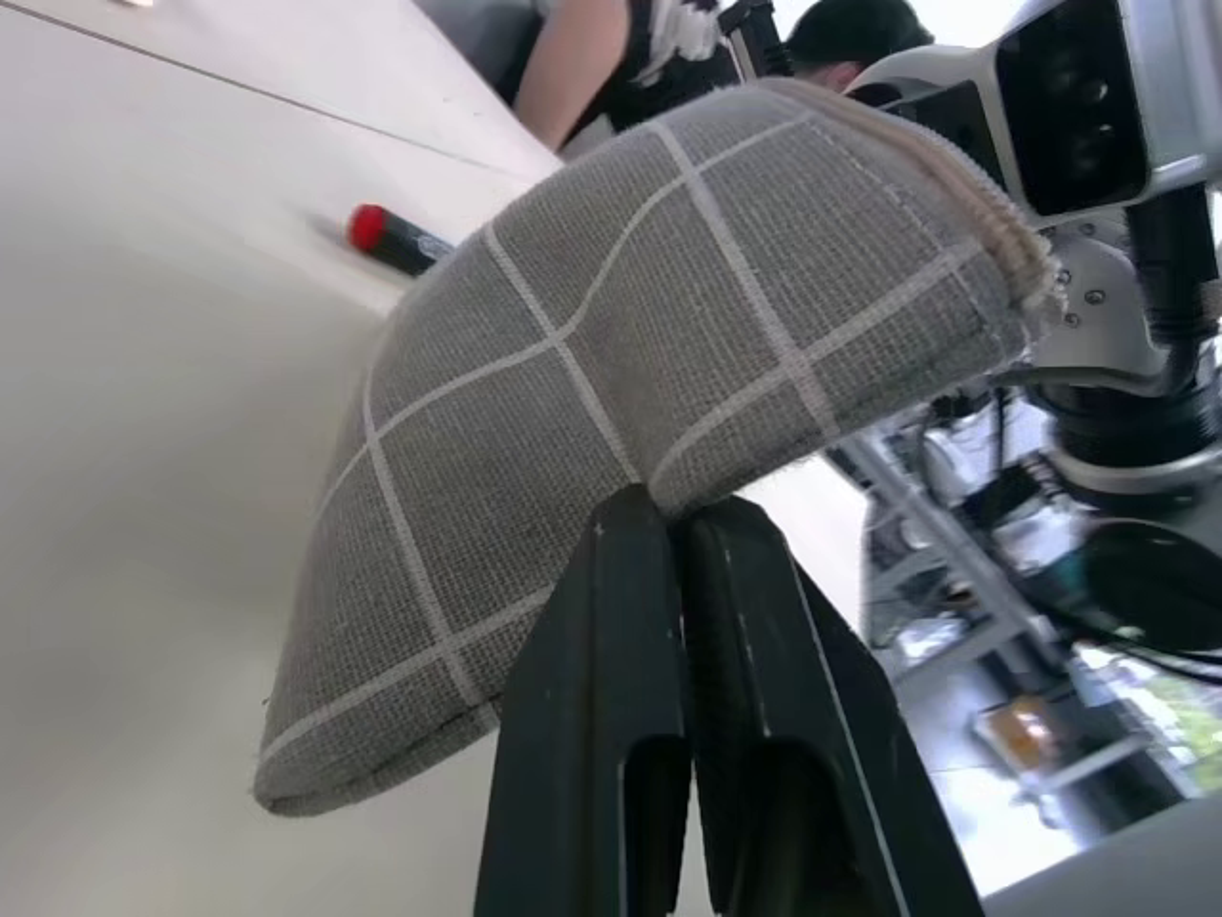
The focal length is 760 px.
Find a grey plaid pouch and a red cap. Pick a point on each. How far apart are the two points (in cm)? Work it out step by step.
Grey plaid pouch: pixel (778, 266), depth ≈ 9.6 cm
Red cap: pixel (367, 224), depth ≈ 30.7 cm
Difference across the image ≈ 14.0 cm
Depth difference = 30.7 − 9.6 = 21.1 cm
Straight-line distance = √(difference across the image² + depth difference²) = √(14.0² + 21.1²) = 25.3 cm
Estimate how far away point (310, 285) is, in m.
0.269
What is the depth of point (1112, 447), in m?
0.277
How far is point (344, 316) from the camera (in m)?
0.273
